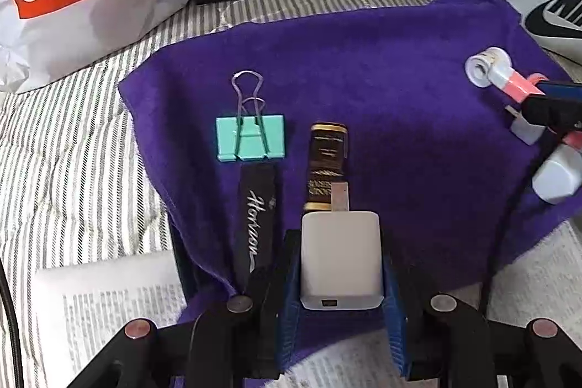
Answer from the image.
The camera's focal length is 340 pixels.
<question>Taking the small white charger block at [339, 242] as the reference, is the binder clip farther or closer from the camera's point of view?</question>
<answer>farther</answer>
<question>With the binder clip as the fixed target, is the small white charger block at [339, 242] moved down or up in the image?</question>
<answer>up</answer>
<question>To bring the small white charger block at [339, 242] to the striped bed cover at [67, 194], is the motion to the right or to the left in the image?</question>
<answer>left</answer>
